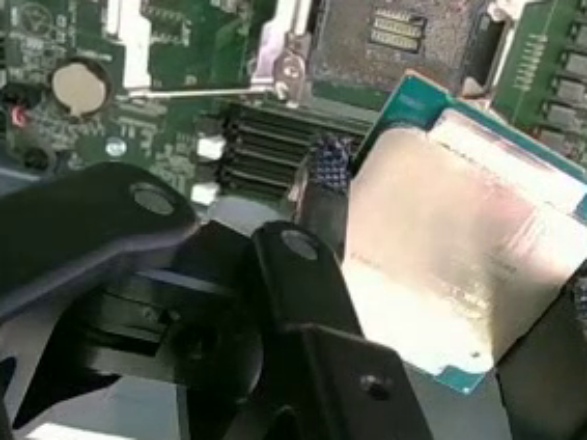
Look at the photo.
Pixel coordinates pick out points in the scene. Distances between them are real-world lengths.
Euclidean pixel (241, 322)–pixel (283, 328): 14 mm
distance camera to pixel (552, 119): 314 mm
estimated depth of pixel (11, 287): 82 mm
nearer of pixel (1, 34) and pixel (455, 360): Pixel (455, 360)
